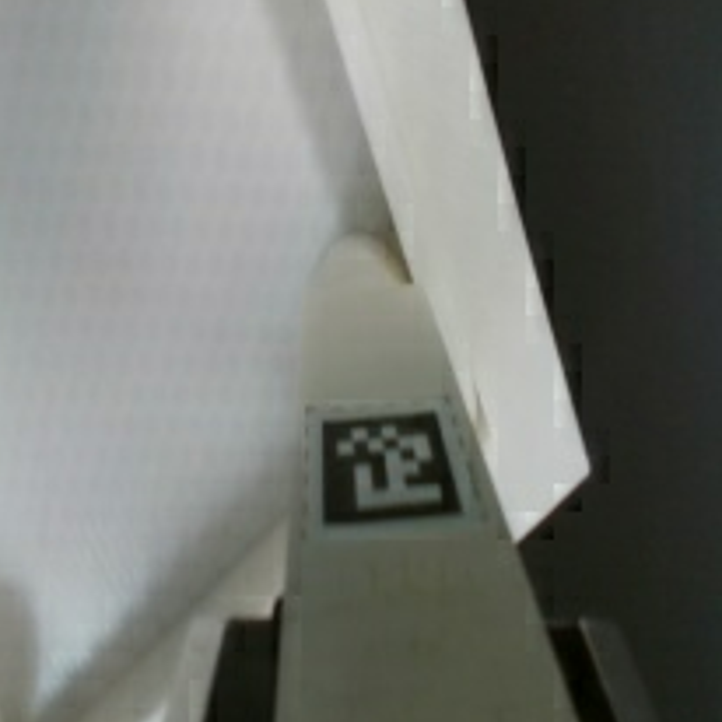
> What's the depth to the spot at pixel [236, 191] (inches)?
6.3
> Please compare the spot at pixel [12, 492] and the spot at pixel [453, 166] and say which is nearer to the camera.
spot at pixel [453, 166]
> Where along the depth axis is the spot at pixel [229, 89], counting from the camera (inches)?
6.1
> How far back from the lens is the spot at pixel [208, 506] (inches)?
7.1
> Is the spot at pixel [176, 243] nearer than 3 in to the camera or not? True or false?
false
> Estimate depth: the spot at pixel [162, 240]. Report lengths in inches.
6.4
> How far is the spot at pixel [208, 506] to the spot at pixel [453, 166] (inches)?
4.0
